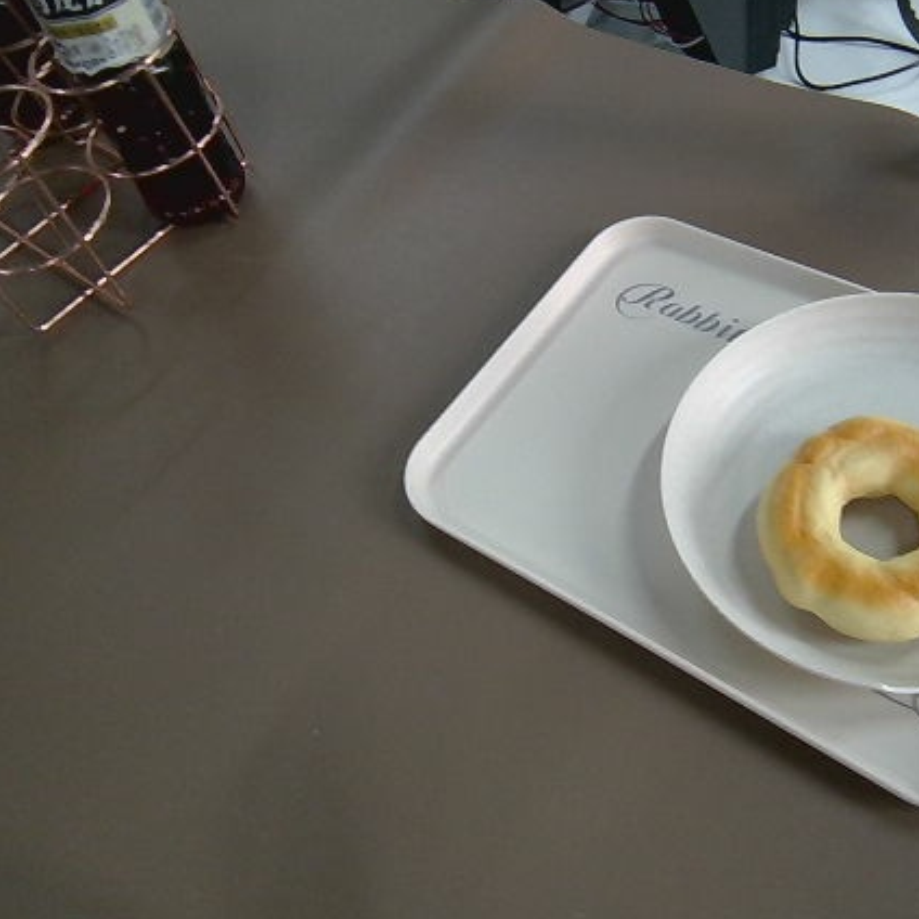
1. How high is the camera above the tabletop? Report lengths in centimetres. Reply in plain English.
The camera is at 40.4cm.
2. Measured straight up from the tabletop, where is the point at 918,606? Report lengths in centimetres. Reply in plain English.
It's 3.1cm up.
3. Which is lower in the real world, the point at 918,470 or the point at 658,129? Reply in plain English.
The point at 658,129 is lower.
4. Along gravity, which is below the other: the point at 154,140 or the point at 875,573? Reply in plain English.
It's the point at 875,573.
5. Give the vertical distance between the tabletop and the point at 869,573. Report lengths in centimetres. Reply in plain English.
It's 3.3cm up.
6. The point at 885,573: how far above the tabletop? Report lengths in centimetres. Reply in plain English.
Its height is 3.3cm.
